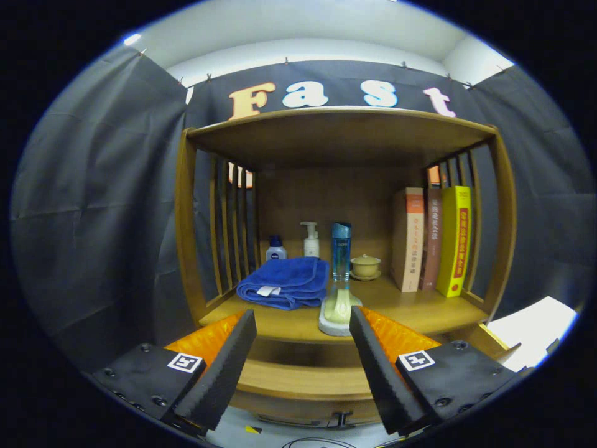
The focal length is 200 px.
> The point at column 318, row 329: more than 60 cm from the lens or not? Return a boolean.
False
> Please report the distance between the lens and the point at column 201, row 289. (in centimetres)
I'd say 33.9 cm.
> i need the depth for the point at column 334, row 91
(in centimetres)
Close to 92.3 cm.
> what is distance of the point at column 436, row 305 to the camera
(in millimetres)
317 mm, roughly.
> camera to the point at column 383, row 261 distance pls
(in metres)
Approximately 0.592 m.
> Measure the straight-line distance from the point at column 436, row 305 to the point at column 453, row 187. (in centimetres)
Just about 29.0 cm.
